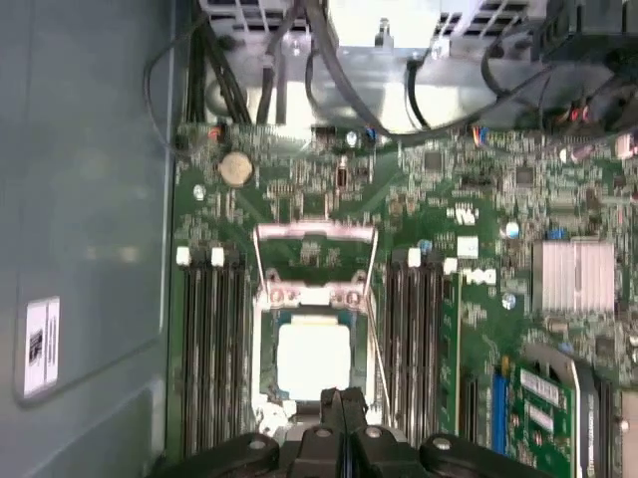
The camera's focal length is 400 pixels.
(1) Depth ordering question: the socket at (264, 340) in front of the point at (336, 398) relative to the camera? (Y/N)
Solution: N.
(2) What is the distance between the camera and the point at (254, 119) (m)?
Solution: Approx. 0.266 metres.
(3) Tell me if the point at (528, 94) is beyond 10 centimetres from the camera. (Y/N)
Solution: Y.
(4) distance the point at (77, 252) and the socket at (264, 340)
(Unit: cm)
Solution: Approx. 12.2 centimetres.
